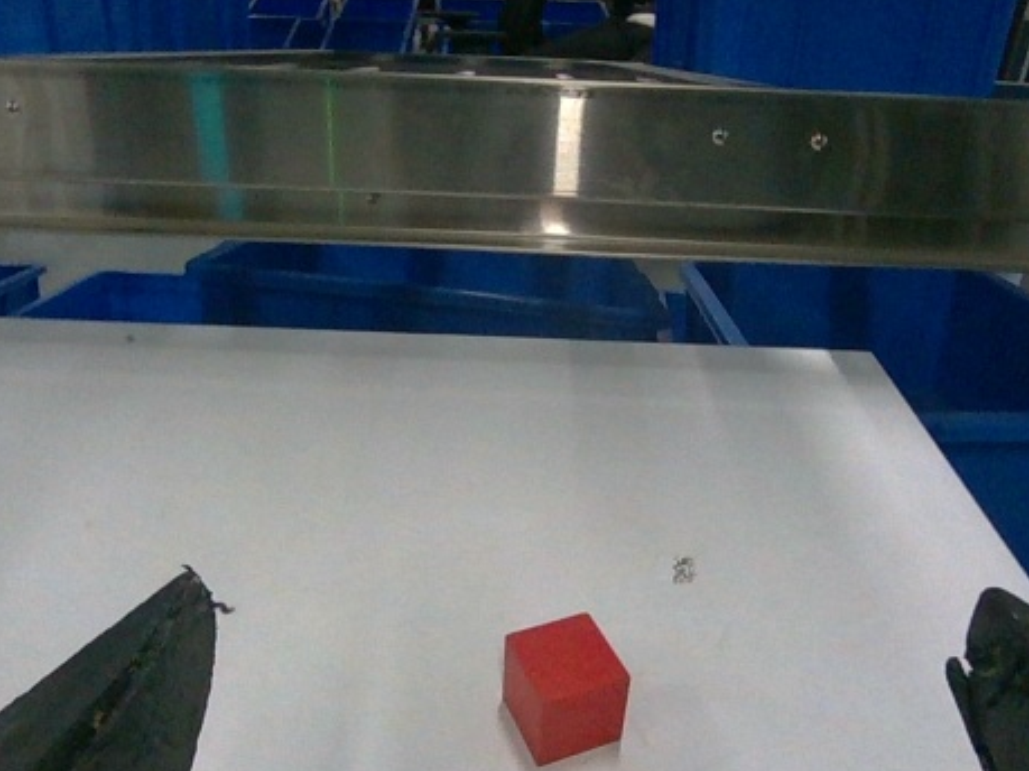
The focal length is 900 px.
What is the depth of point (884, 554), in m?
0.44
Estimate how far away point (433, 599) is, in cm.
39.9
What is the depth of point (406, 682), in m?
0.35
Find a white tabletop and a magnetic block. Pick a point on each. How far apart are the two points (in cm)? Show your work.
White tabletop: pixel (110, 458), depth ≈ 48.6 cm
Magnetic block: pixel (568, 686), depth ≈ 31.4 cm
Gap across the image ≈ 24.6 cm
Depth gap = 48.6 - 31.4 = 17.2 cm
Total distance = √(gap across the image² + depth gap²) = √(24.6² + 17.2²) = 30.0 cm
